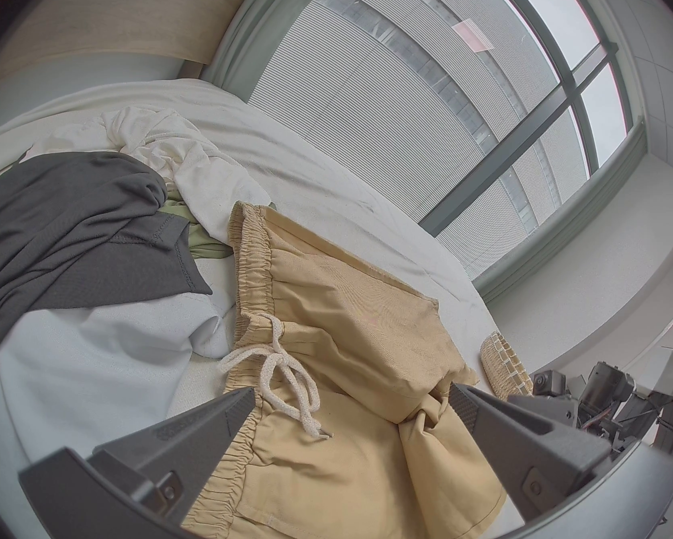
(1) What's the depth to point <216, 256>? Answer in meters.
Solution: It's about 0.214 meters away.
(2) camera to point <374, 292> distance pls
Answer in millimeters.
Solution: Around 354 millimeters.
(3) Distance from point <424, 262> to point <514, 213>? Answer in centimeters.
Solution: I'd say 122.1 centimeters.
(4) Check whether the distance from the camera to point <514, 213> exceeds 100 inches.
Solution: no
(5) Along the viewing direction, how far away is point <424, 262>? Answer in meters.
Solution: Close to 0.698 meters.
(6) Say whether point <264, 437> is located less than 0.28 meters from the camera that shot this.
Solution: yes
